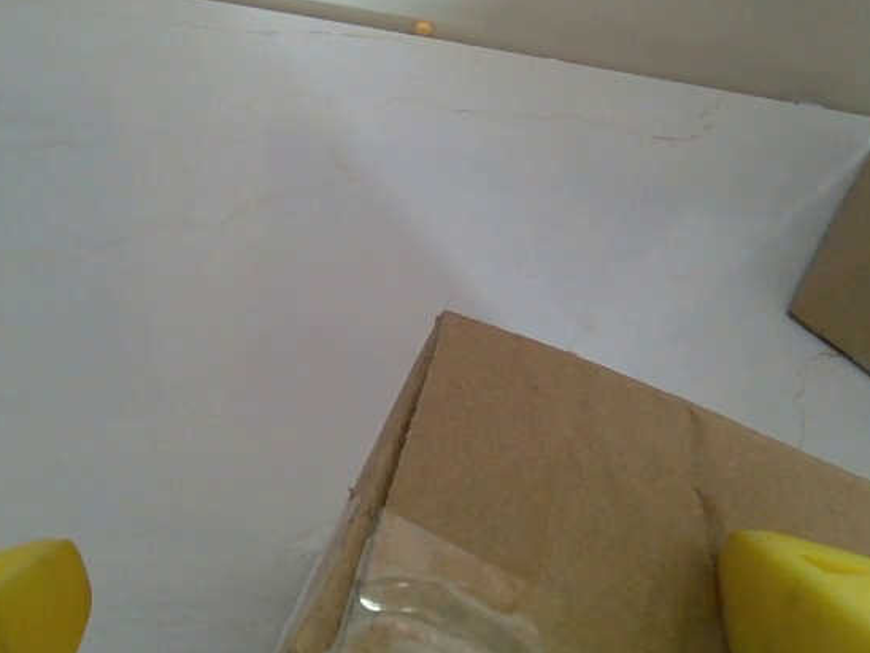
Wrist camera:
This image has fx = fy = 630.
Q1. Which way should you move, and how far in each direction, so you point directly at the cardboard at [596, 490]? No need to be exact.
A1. Right by 29 mm, then up by 12 mm

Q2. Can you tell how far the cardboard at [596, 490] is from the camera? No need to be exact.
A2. Roughly 92 mm

